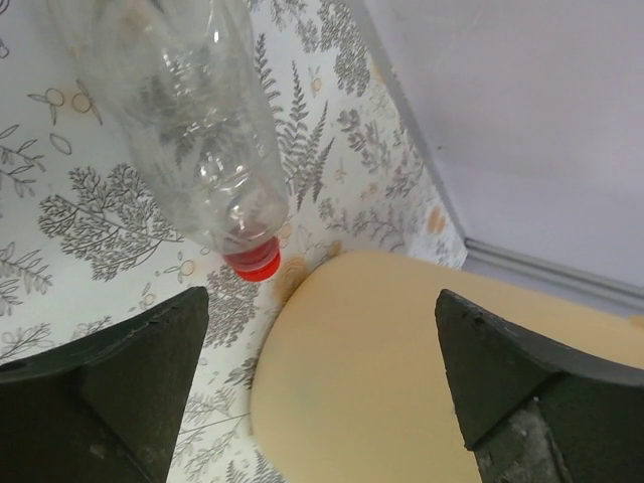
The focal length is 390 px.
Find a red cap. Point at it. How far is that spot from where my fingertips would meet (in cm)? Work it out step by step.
Where the fingertips would meet: at (318, 296), depth ≈ 14.9 cm
Red cap: at (258, 264), depth ≈ 21.3 cm
Ahead = object depth - fingertip depth = 21.3 - 14.9 = 6.4 cm
Right of the fingertips ≈ -3.4 cm
Down from the fingertips ≈ -0.9 cm
Total distance = √(ahead² + right² + down²) = √(6.4² + (-3.4)² + (-0.9)²) = 7.3 cm
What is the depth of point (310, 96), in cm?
25.4
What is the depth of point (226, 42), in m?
0.12
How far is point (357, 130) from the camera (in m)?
0.31
